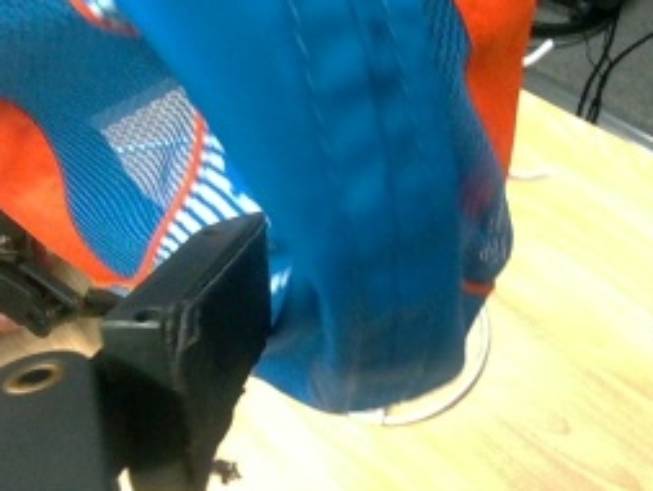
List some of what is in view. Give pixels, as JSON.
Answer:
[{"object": "cap", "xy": [290, 109]}]

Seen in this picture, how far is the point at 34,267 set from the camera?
16.53 inches

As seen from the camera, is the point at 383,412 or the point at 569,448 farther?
the point at 383,412

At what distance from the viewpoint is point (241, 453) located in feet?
1.25

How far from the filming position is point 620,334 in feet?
1.22

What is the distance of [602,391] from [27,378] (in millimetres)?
365

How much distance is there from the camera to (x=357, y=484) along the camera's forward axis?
0.35 m

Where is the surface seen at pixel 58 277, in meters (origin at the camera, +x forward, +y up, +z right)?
(0.445, -0.023, -0.195)

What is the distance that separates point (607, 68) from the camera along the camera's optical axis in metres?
1.47

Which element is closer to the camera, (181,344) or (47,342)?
(181,344)

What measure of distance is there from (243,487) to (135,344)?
328 millimetres

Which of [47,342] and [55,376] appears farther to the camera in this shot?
[47,342]

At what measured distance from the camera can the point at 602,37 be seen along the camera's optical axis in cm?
156.0

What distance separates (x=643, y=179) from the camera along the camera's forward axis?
44.7cm

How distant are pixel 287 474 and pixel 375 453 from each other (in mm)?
57

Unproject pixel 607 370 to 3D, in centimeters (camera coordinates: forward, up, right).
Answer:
(35.9, -8.5, 19.1)

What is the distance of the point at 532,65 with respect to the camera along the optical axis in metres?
1.54
